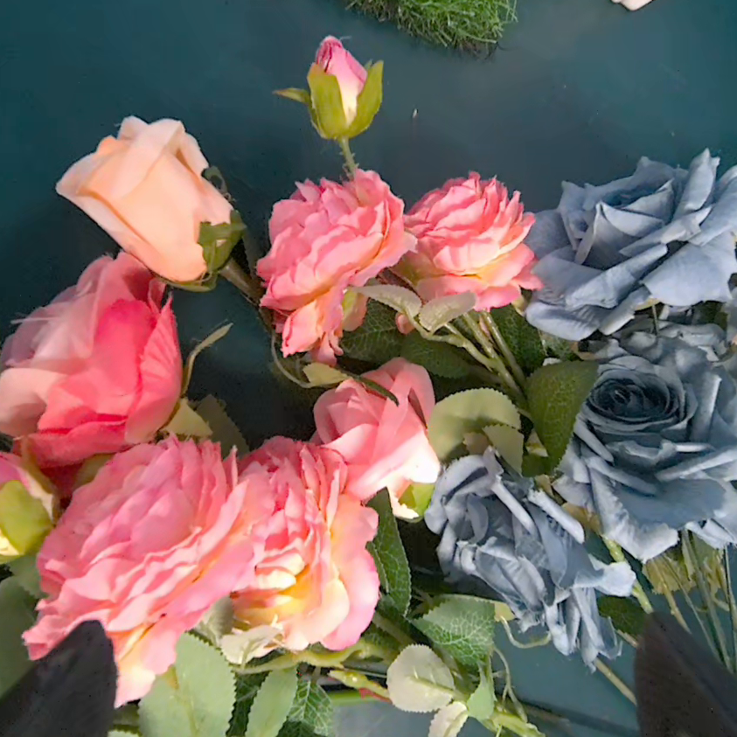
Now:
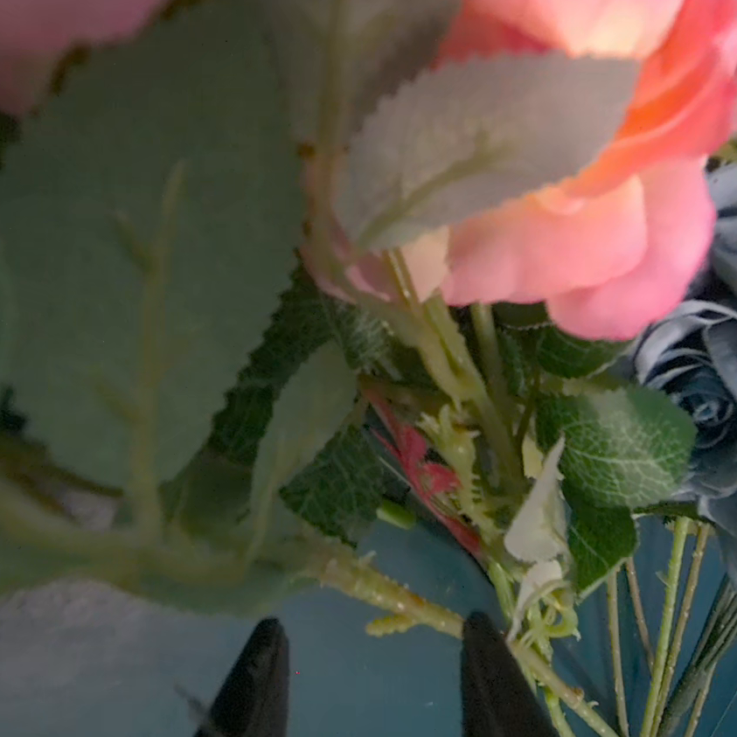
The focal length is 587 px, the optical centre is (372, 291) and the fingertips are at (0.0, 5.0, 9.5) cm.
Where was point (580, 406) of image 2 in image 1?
[420, 623]
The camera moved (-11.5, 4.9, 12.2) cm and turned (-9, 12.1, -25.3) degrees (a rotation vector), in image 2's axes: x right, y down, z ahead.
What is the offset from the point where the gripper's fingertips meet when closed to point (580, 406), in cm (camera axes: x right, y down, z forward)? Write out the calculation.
In image 1: (420, 623)
Lens distortion: small
With the camera's turn undone = (420, 623) rotated by (9, -12.1, 25.3) degrees = (179, 483)
Disparity in x = 179 - 580 = -401 px
Pixels from centre = 179 - 372 = -193 px
Depth = (focal length × move right - pixels from centre × move ahead) / disparity = (587 × (-11.5) - (-193) × 12.2) / (-401) = (-6750.5 - (-2354.6)) / (-401) = -4395.9 / (-401) = 11.0 cm
Right of the camera ≈ 3.9 cm
Down from the camera ≈ 2.0 cm
Offset = (right, down, depth) - fingertips = (3.9, 2.0, 11.0) - (0.0, 5.0, 9.5) = (3.9, -3.0, 1.5) cm
Would closing now pinch that exact spot? no
